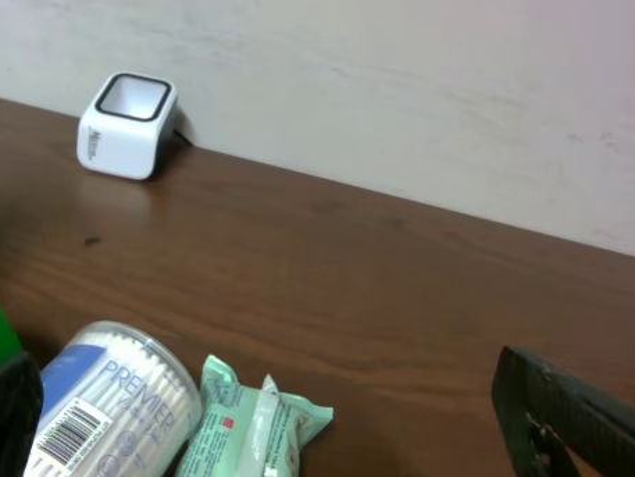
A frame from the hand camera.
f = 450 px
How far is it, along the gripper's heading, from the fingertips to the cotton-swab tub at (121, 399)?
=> Measured along the approach axis, the fingertips are short of the cotton-swab tub at (121, 399) by 7.2 cm.
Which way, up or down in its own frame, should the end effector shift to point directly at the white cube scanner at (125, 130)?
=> In the end effector's frame, the vertical direction toward the white cube scanner at (125, 130) is down.
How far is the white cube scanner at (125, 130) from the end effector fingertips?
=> The white cube scanner at (125, 130) is located 44.0 cm from the end effector's fingertips.
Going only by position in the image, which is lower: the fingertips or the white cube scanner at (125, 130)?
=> In the image, the fingertips appear lower than the white cube scanner at (125, 130).
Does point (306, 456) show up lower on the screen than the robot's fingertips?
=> Yes.
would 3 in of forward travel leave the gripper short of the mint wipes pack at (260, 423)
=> Yes.
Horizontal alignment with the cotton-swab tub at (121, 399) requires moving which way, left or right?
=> The lateral correction needed for the cotton-swab tub at (121, 399) is to the left.
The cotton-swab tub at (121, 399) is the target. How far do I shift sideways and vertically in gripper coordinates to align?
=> To line the gripper up with the cotton-swab tub at (121, 399) in its own frame, it should move 5.9 cm left and 7.7 cm down.
